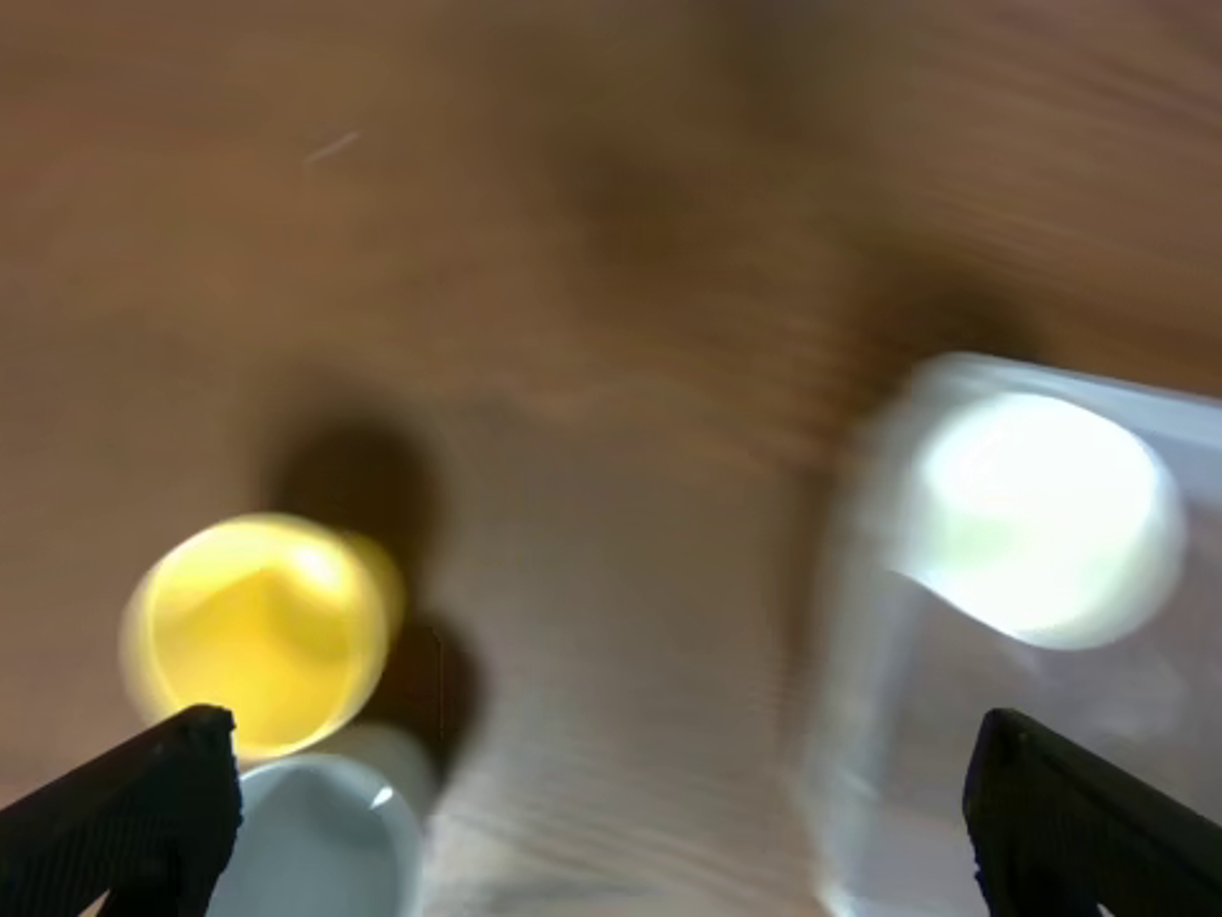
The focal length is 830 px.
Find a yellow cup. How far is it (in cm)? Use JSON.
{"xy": [260, 622], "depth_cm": 32.3}
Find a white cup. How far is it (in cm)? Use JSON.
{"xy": [334, 803], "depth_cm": 34.0}
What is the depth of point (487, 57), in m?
0.361
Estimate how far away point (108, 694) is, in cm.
34.6
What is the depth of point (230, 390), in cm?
35.3
